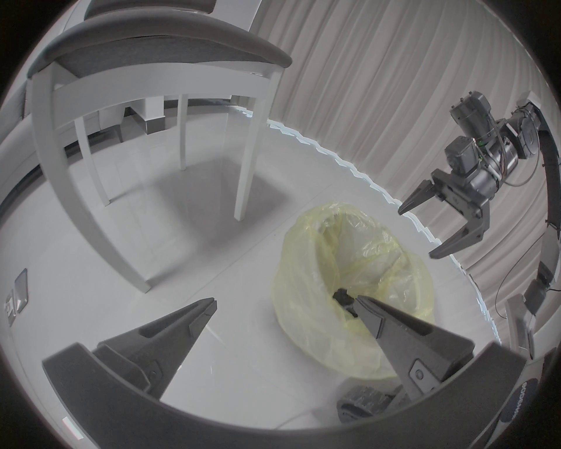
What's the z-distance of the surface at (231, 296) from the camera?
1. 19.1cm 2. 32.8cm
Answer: 2
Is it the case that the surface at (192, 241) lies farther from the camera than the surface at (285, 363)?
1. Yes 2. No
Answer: 1
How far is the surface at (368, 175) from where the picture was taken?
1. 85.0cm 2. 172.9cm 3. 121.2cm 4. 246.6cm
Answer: 3
